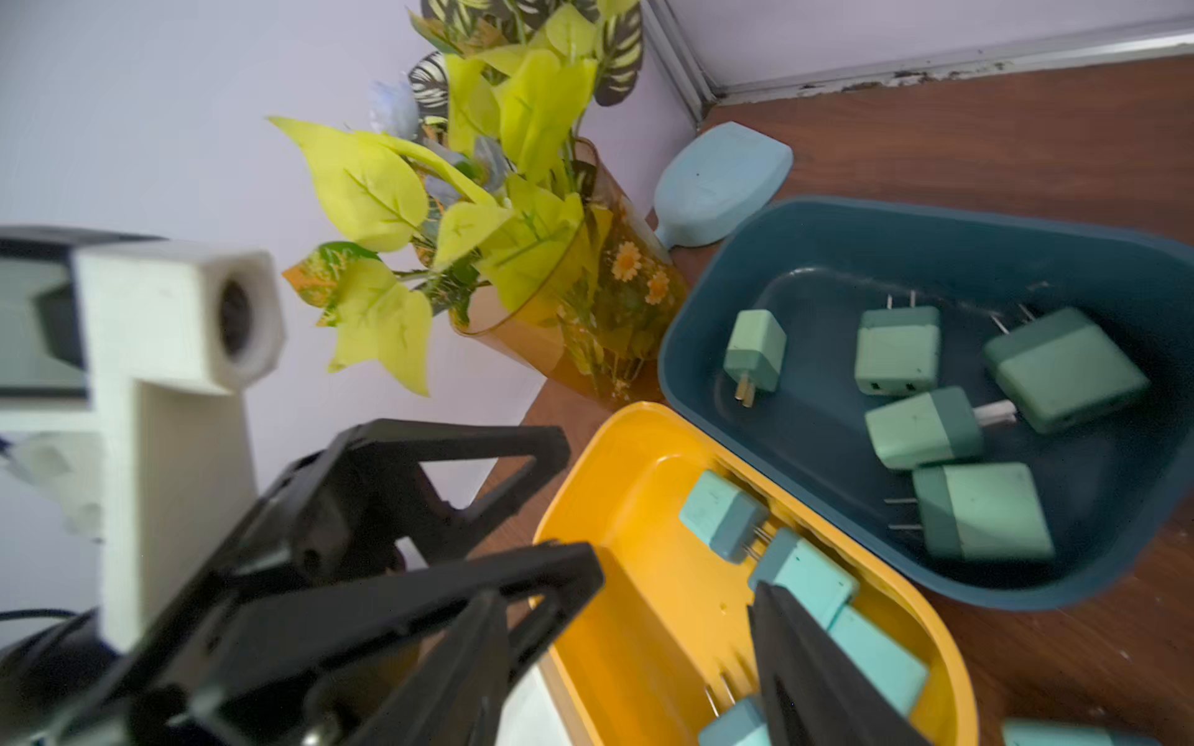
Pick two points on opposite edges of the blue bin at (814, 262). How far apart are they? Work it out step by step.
True size ~ 17.9 cm
Edge pixels: (908, 577), (951, 210)
Size in the image = sqrt((951 - 908)**2 + (577 - 210)**2) = 370 px
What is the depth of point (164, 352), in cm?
9.2
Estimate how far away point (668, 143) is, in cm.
54.0
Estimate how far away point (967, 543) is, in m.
0.197
